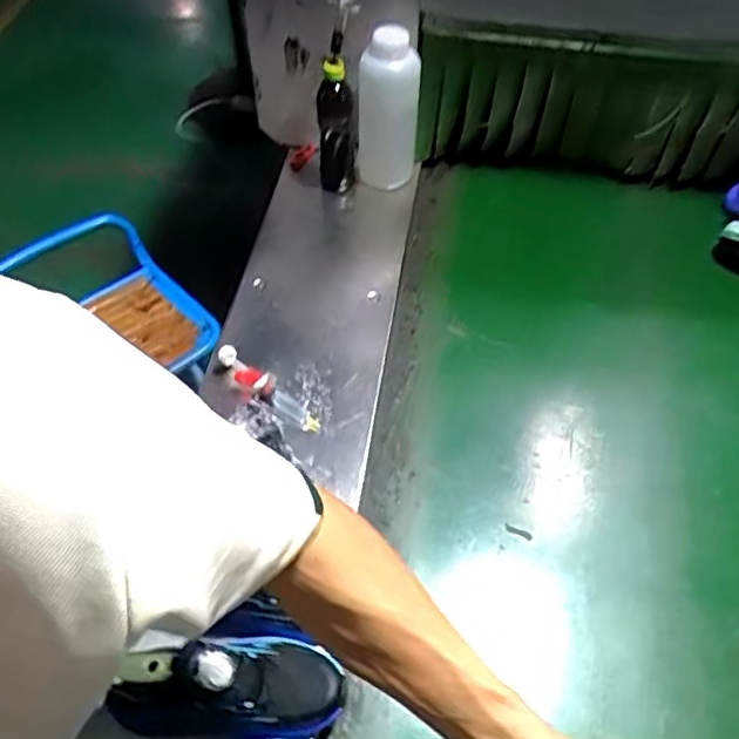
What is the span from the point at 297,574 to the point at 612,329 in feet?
2.527

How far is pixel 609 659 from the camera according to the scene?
786mm

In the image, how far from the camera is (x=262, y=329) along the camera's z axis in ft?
3.478

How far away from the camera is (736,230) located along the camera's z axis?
3.460 ft

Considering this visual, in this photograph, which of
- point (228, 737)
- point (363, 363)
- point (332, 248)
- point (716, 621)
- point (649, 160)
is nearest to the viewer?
point (228, 737)

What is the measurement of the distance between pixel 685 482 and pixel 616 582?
16.3cm

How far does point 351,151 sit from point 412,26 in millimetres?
211

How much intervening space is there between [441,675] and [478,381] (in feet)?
2.357

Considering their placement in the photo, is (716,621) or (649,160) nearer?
(716,621)

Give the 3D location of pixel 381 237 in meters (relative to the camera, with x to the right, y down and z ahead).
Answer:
(0.021, -0.228, 1.216)

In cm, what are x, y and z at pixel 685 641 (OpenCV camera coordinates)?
(35.7, 30.7, 79.5)

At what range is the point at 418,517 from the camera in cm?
89.3

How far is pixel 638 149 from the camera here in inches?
42.88

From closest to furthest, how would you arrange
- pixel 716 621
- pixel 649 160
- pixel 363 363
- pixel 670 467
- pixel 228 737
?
pixel 228 737, pixel 716 621, pixel 670 467, pixel 363 363, pixel 649 160

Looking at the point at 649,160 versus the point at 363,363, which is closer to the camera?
the point at 363,363

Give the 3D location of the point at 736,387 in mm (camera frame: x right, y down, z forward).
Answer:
(504, 25, 968)

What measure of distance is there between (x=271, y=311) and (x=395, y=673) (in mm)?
706

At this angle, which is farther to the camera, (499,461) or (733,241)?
(733,241)

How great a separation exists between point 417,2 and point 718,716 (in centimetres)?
102.1

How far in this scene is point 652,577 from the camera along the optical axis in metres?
0.844

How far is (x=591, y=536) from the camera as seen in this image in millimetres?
871

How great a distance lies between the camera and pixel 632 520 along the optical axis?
87.8 cm

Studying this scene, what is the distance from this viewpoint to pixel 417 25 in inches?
43.37
